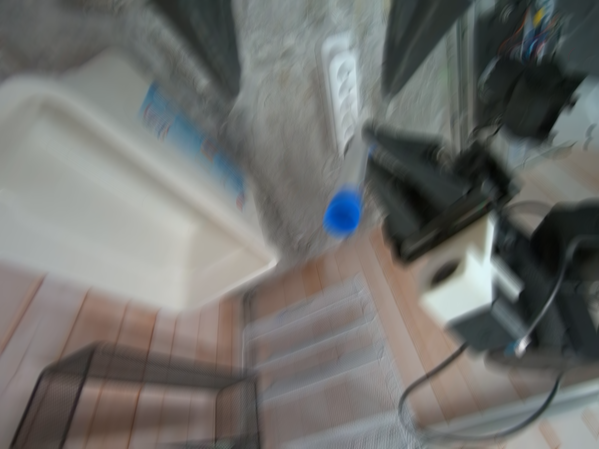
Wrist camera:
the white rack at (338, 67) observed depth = 13.2 inches.
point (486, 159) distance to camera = 6.8 inches.
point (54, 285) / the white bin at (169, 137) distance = 13.7 inches.
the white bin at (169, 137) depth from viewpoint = 12.2 inches.
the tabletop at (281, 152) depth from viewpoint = 18.4 inches.
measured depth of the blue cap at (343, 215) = 4.5 inches.
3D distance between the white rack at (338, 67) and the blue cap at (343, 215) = 11.6 inches.
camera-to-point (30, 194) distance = 13.7 inches.
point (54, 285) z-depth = 17.5 inches.
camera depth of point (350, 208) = 4.3 inches.
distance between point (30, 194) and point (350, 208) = 17.4 inches.
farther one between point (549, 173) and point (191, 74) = Point (549, 173).
